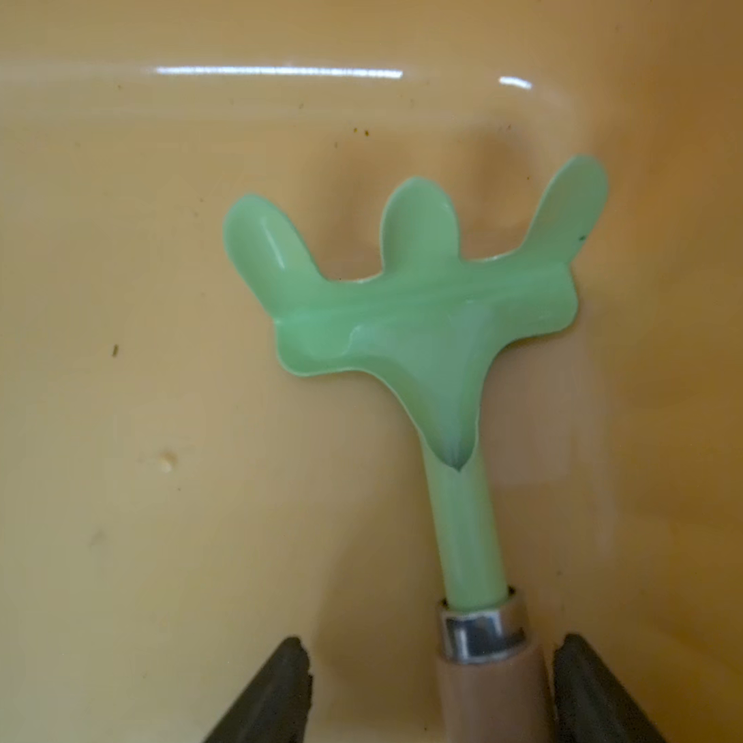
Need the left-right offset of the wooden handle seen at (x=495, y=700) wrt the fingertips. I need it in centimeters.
1.0 centimeters to the right
